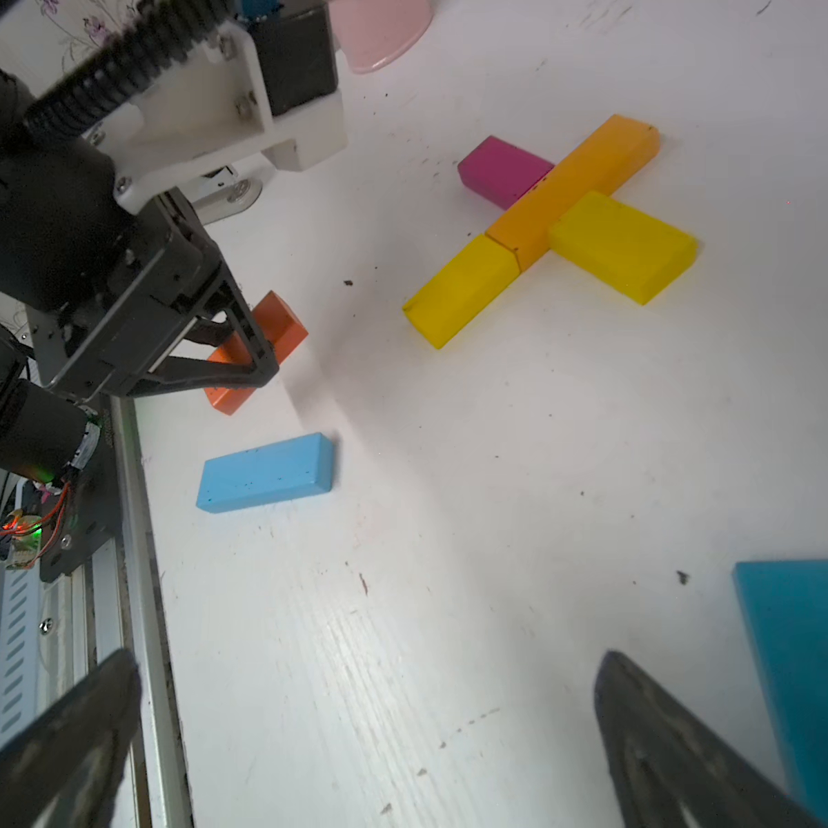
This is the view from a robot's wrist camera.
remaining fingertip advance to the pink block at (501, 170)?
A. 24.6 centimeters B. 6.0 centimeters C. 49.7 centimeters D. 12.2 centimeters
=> A
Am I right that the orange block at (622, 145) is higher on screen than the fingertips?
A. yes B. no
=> A
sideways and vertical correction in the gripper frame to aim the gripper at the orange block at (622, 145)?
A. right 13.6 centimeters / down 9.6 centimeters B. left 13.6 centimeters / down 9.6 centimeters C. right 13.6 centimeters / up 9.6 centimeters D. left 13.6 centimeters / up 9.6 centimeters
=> C
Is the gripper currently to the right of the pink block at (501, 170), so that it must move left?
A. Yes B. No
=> B
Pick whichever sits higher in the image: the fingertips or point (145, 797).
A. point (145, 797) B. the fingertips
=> B
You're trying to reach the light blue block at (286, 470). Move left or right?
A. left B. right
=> A
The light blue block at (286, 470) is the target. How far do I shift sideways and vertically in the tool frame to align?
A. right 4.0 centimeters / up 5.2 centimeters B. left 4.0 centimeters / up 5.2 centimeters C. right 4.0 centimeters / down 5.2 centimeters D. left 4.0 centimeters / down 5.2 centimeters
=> D
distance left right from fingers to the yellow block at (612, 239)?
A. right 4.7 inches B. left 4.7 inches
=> A
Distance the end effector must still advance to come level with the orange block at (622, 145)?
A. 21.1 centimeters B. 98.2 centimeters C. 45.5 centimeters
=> A
